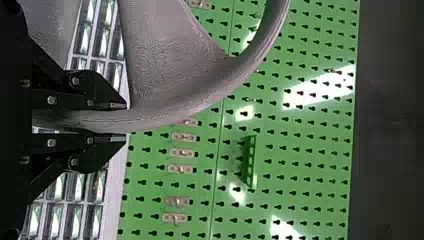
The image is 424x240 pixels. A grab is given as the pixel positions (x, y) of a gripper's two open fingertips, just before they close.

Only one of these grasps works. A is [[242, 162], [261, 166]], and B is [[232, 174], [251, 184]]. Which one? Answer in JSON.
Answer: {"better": "A", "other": "off_balance"}

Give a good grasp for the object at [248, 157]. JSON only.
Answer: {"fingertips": [[242, 159], [262, 161]]}

